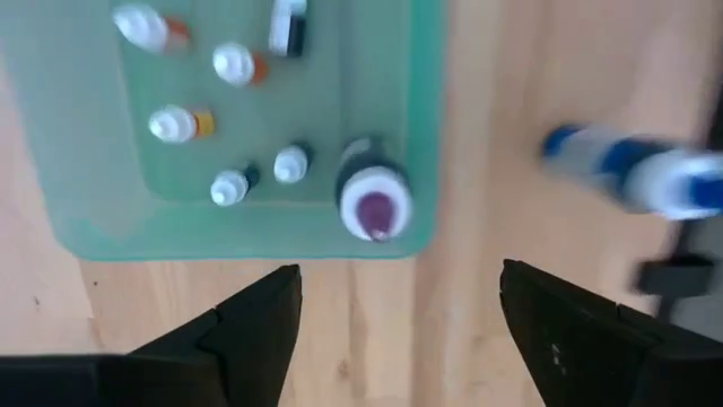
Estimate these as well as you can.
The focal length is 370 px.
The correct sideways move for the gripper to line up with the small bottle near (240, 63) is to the left.
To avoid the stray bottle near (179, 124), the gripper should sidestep right.
